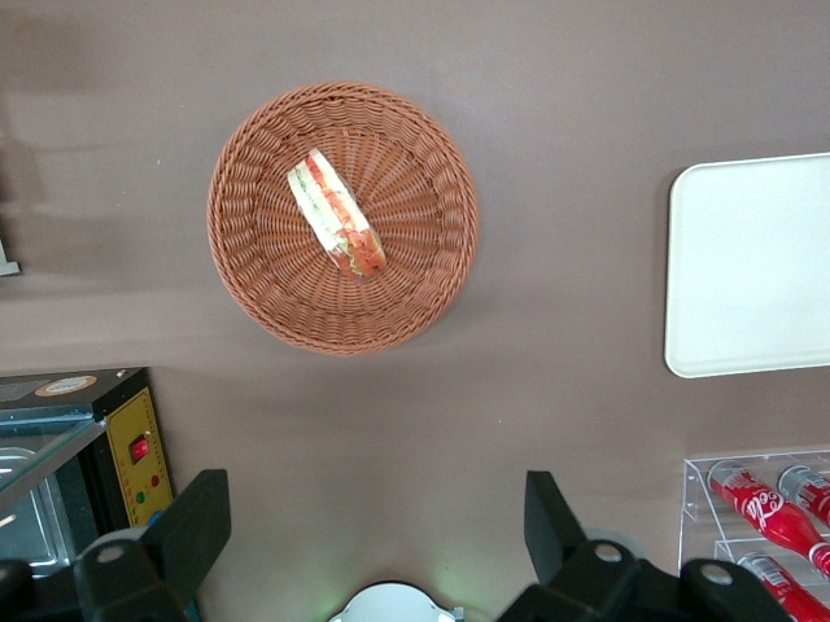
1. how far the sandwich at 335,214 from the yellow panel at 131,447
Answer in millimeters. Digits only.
373
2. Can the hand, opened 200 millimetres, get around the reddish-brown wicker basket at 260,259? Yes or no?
No
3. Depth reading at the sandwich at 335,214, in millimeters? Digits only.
491
